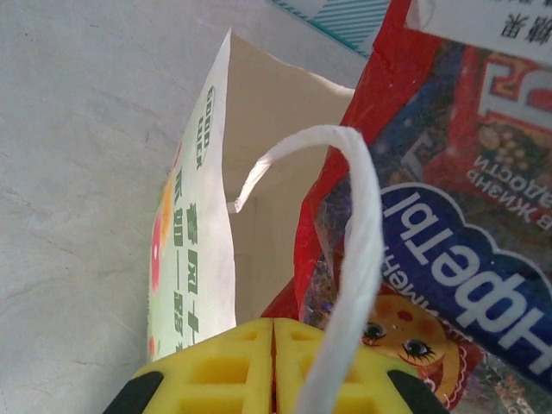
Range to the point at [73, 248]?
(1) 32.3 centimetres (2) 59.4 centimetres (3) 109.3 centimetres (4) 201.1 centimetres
(1)
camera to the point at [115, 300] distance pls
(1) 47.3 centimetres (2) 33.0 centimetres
(2)
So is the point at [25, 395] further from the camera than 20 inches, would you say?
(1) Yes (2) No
(2)
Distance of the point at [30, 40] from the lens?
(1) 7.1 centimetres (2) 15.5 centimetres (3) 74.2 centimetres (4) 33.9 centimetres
(4)
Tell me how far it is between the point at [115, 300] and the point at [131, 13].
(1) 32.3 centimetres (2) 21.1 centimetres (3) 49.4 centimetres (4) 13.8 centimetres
(1)
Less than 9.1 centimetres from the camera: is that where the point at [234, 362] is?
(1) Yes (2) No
(1)
